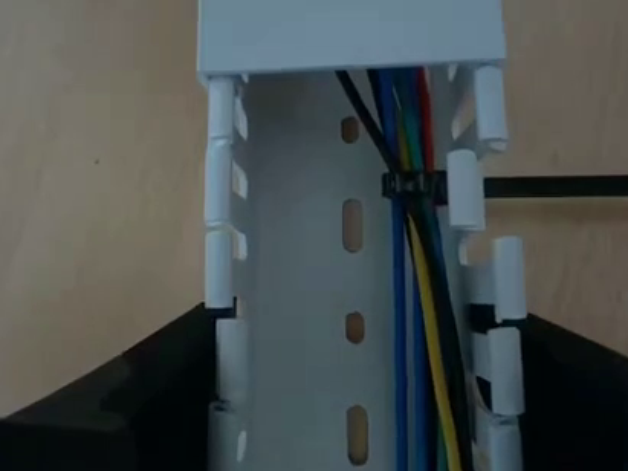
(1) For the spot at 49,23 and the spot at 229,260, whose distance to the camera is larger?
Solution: My answer is the spot at 49,23.
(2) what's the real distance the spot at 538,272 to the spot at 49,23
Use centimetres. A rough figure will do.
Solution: I'd say 15 cm.
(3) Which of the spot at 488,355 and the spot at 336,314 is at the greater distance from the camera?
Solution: That would be the spot at 336,314.
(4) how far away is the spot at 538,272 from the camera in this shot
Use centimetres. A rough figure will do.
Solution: Maybe 12 cm.
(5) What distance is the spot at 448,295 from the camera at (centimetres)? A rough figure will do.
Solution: It's about 9 cm away.
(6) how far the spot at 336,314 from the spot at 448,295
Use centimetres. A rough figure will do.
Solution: Somewhere around 3 cm.
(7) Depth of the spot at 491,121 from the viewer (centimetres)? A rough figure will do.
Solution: The depth is 8 cm.
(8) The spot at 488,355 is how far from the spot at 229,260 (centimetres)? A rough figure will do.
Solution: About 5 cm, straight-line.
